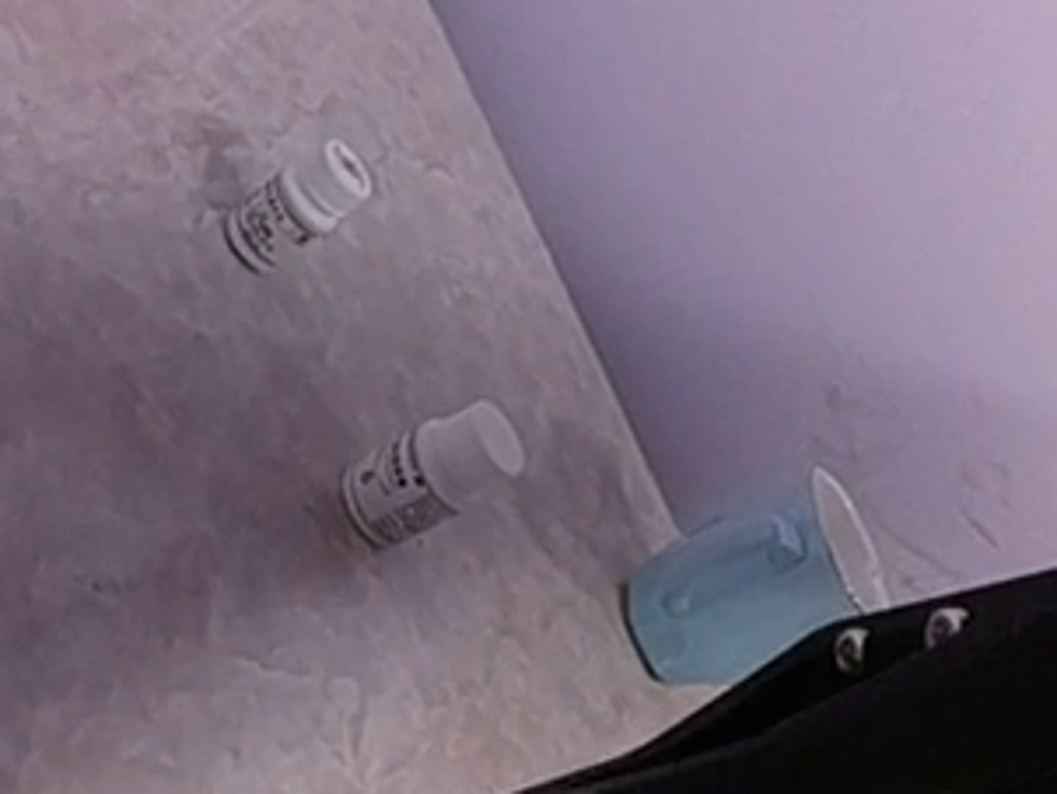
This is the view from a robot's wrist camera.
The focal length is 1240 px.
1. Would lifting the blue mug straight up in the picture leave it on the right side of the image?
Yes.
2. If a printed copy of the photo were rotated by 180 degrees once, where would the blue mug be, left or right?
Left.
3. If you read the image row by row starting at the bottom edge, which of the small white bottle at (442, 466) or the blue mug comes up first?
The blue mug.
